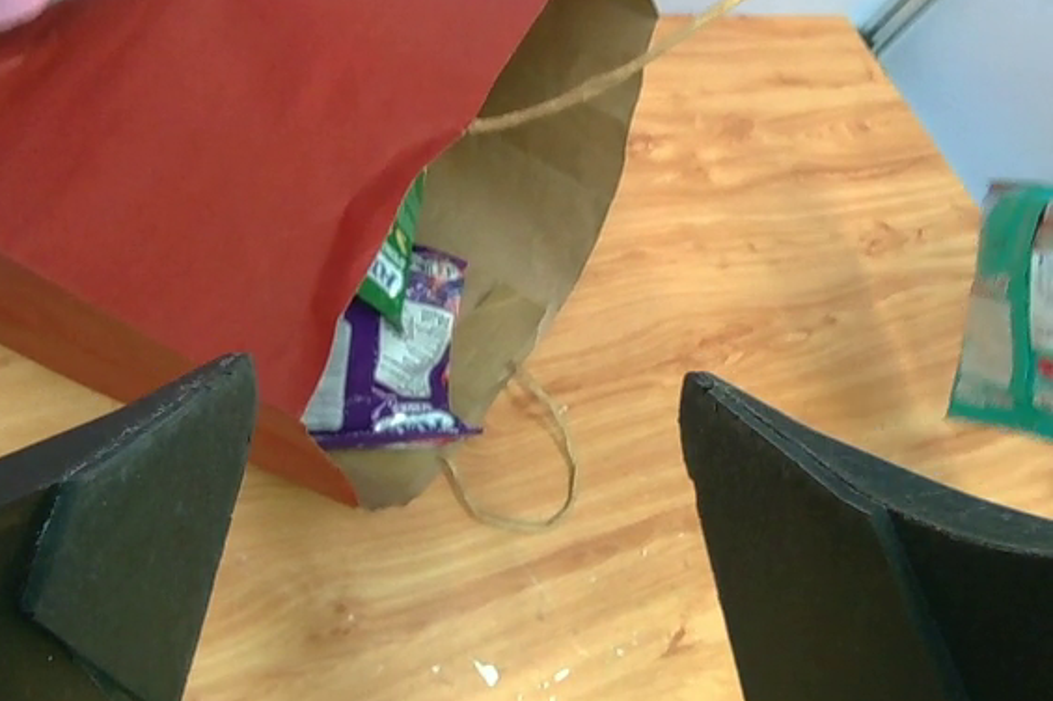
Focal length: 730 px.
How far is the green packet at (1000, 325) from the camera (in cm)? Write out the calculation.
True size ≈ 15.0 cm
Opposite edges: (1000, 183), (1000, 424)
Size in the image = 424 − 183 = 241 px
Distance = focal length × true size / size in the image = 730 × 15.0 / 241 = 45.4 cm
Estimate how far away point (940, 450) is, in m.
0.548
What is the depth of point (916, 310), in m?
0.613
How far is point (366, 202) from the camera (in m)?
0.248
